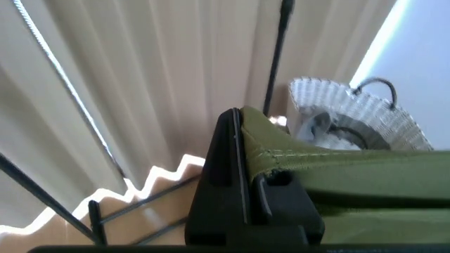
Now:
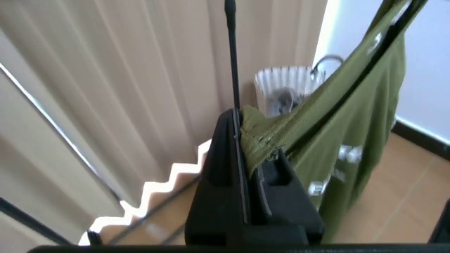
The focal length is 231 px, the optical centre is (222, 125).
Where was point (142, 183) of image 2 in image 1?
[150, 166]
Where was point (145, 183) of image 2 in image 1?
[153, 166]
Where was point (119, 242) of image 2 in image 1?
[117, 218]
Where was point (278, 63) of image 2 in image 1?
[317, 75]
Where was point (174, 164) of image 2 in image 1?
[185, 155]
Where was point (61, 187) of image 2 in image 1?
[71, 154]
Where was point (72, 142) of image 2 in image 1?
[90, 113]
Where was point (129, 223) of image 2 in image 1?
[129, 202]
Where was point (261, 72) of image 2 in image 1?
[298, 80]
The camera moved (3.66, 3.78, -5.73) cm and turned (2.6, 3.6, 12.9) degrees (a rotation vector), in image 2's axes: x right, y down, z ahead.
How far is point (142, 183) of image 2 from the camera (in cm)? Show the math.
Same point in image 1: (150, 166)
Lens distortion: small
Without the rotation = (150, 166) rotated by (-2.6, -3.6, -12.9) degrees = (146, 195)
Disparity in y = 195 - 183 = 12 px
Pixels from centre = 195 - 125 = 70 px
Depth = (focal length * move down - pixels from centre * move ahead) / disparity = (231 * 3.78 - 70 * (-5.73)) / 12 = (873.18 - (-401.1)) / 12 = 1274.28 / 12 = 106.2 cm
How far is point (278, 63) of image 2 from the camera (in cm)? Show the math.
Same point in image 1: (317, 75)
Lens distortion: small
Without the rotation = (317, 75) rotated by (-2.6, -3.6, -12.9) degrees = (288, 69)
Disparity in x = 288 - 278 = 10 px
Pixels from centre = 288 - 222 = 66 px
Depth = (focal length * move right - pixels from centre * move ahead) / disparity = (231 * 3.66 - 66 * (-5.73)) / 10 = (845.46 - (-378.18)) / 10 = 1223.64 / 10 = 122.4 cm
